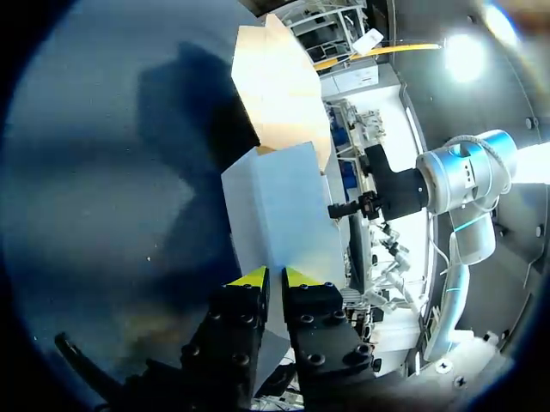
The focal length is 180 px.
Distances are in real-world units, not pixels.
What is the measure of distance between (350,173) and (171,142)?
4555 millimetres

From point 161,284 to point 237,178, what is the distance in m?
0.09

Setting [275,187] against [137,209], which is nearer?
[137,209]

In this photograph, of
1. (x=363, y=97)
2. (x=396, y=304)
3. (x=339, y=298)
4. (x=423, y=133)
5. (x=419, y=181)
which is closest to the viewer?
(x=339, y=298)

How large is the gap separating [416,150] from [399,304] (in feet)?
14.11

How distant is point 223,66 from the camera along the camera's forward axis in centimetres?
15.7

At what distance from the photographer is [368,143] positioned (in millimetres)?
4257

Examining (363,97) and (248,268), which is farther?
(363,97)

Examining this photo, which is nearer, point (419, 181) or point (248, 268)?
point (248, 268)

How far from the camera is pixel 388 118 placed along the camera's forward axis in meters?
3.94

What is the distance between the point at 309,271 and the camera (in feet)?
0.39

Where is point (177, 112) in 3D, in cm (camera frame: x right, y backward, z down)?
(-7.2, -10.7, -6.5)

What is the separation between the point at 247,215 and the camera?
12.2cm

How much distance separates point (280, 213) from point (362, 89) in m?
5.00

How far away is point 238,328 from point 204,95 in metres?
0.17

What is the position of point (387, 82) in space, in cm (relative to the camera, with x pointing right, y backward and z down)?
(287.2, -330.7, -308.2)

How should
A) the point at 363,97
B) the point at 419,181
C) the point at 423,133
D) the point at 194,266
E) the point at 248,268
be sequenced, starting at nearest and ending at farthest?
the point at 194,266, the point at 248,268, the point at 419,181, the point at 423,133, the point at 363,97

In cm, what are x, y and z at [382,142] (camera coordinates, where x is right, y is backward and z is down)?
(284.4, -408.2, -156.4)

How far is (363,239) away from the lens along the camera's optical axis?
1376 mm

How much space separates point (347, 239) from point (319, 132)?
1.611ft

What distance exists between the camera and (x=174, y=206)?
0.10m

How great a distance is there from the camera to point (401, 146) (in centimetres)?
385.2

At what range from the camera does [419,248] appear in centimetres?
369.9
